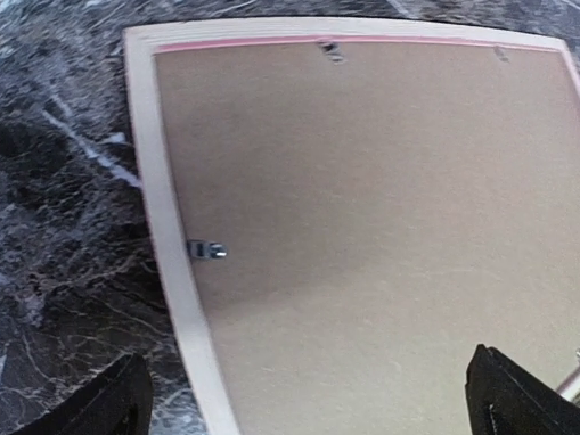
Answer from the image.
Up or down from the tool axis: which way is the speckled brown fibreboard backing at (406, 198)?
Down

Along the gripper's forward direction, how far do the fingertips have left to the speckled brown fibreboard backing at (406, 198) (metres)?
Approx. 0.150 metres

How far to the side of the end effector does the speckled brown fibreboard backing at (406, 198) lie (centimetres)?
6.3 centimetres to the right

